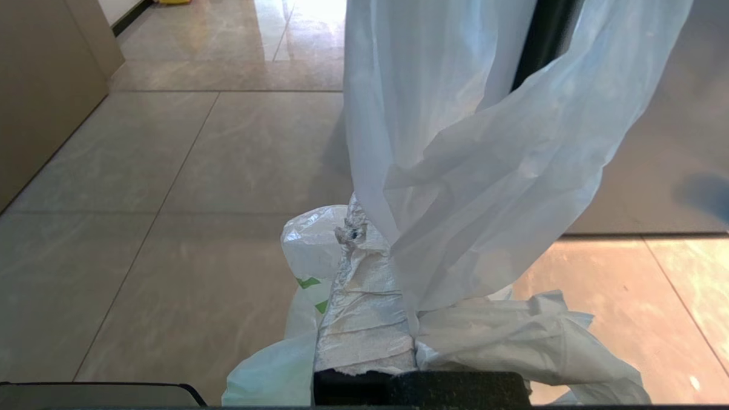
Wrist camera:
What's the distance to the point at <117, 349> from the camera position, in inches? Leave out the unit. Answer: 29.6
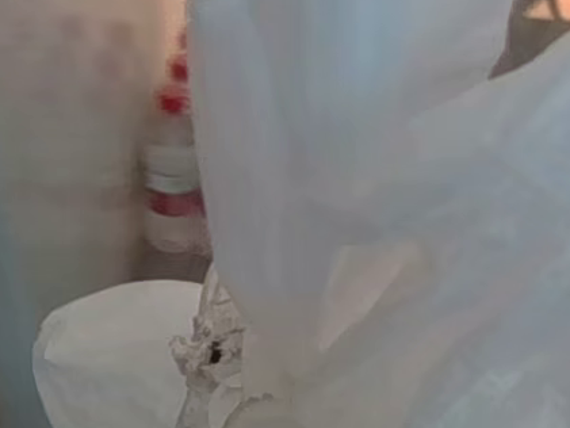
What's the distance to the point at <122, 190> from the camera position, in inches? Leave out the unit. Answer: 35.7
